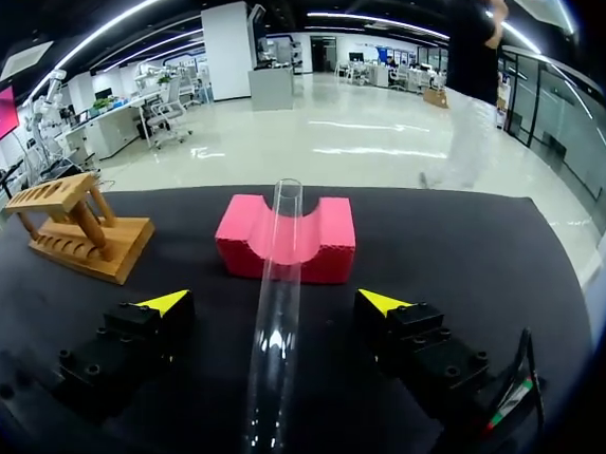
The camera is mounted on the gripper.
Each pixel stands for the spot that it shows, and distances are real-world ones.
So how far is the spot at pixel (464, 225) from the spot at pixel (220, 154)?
7.6 feet
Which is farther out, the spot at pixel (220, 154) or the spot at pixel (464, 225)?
the spot at pixel (220, 154)
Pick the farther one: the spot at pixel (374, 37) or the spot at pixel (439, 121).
the spot at pixel (374, 37)
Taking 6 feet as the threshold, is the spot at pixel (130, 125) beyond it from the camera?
yep
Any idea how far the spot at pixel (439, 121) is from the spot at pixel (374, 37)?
12.3 feet
